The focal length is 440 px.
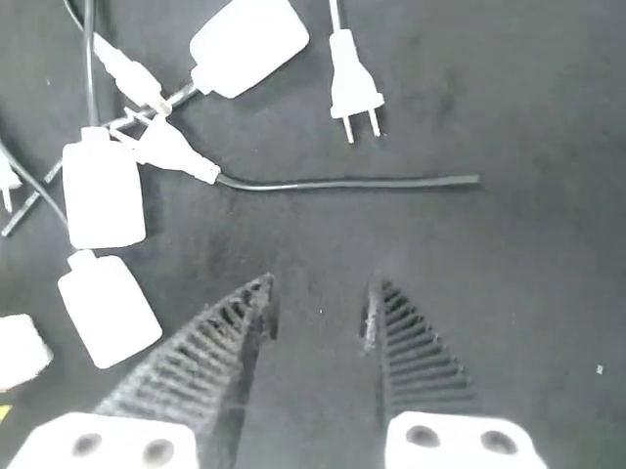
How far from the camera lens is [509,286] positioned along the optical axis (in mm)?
218

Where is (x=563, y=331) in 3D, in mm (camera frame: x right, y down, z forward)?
(119, 48, 218)

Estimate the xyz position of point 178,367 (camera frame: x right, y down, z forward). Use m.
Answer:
(-0.031, 0.028, 0.094)

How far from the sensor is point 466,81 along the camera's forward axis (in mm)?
215

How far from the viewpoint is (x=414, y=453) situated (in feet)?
0.23

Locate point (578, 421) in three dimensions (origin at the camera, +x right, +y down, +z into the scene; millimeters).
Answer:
(129, 94, 222)

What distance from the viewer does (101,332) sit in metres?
0.22

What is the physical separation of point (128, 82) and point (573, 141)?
21.7 centimetres

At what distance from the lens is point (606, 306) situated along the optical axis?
21.6 centimetres

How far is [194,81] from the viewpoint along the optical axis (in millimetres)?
219

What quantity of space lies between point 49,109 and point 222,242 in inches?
4.68

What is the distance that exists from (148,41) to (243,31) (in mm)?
58

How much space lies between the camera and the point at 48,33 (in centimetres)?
23.5

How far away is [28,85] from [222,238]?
0.14 m

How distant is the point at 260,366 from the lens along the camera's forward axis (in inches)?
9.05

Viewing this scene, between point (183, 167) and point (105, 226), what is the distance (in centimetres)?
4.7

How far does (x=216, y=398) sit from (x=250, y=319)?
2.7 cm

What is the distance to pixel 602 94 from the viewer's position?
211 millimetres
